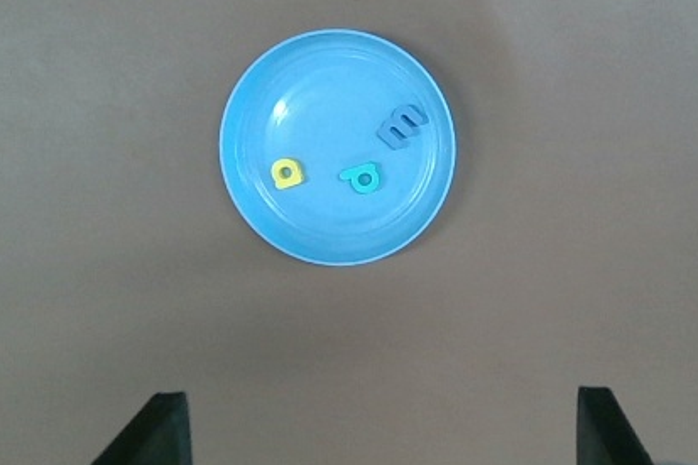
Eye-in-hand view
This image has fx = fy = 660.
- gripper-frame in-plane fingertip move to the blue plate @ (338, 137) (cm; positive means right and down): [-6.7, -4.1]
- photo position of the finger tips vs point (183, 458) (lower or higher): higher
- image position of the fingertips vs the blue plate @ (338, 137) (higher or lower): lower
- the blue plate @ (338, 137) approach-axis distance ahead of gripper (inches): 16.0
